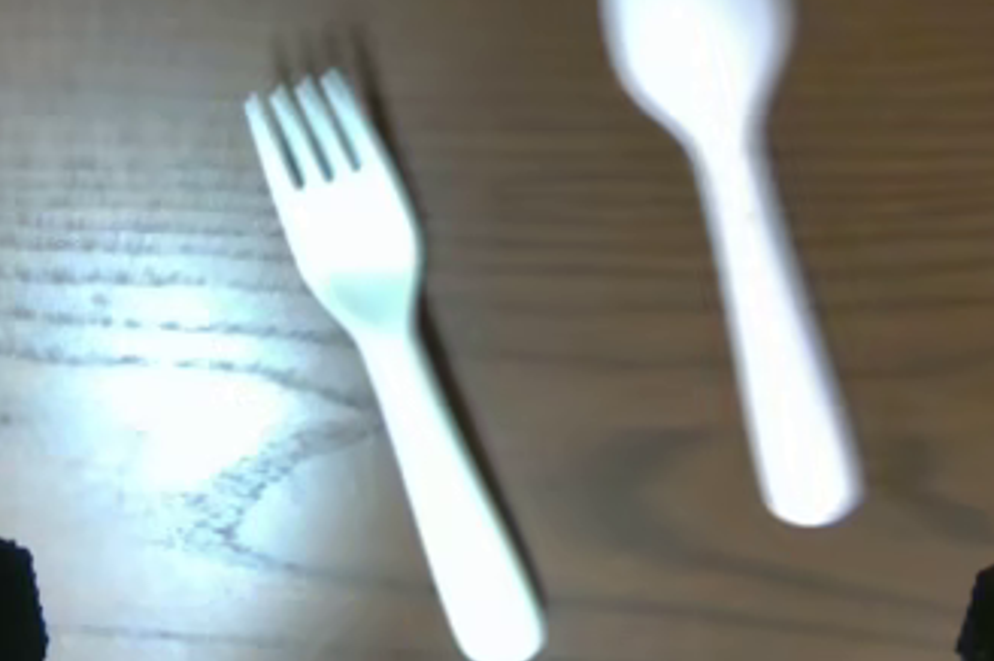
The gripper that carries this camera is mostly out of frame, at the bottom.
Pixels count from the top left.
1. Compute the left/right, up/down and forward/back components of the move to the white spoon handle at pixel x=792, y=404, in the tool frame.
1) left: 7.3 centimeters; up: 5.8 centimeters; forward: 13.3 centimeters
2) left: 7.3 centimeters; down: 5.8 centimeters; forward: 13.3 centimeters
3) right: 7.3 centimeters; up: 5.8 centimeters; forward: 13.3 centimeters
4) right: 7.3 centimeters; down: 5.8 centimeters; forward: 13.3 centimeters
4) right: 7.3 centimeters; down: 5.8 centimeters; forward: 13.3 centimeters
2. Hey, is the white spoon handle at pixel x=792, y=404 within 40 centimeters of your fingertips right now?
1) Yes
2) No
1) Yes
